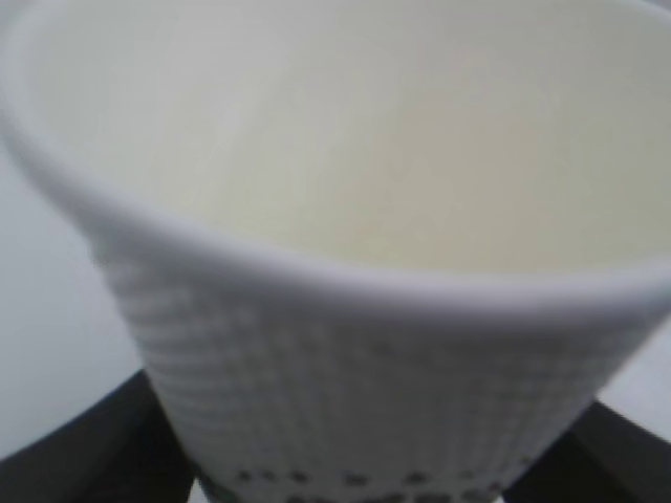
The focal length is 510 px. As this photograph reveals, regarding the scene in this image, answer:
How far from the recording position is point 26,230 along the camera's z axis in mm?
255

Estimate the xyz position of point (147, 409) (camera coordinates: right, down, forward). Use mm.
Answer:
(-29, 27, 79)

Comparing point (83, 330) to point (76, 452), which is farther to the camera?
point (83, 330)

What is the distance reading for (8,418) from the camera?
18.2 cm

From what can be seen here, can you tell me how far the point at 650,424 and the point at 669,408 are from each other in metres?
0.020

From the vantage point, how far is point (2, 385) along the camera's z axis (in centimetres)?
19.1

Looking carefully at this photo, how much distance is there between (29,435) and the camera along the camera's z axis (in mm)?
179

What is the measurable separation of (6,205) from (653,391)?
0.335 meters

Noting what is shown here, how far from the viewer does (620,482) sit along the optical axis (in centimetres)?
6.5

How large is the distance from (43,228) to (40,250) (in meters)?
0.017

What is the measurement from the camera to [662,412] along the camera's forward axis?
0.797ft

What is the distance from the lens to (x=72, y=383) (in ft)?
0.647

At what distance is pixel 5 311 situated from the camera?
0.216m

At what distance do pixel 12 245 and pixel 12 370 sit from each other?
0.243 feet

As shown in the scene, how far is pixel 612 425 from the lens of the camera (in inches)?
2.97

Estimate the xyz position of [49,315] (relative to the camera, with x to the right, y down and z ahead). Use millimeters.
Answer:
(-120, 34, 219)

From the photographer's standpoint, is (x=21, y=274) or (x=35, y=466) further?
(x=21, y=274)

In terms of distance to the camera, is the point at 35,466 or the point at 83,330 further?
the point at 83,330

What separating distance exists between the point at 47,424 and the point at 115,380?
0.026 m

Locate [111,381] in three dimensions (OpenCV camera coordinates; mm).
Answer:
(-86, 57, 201)
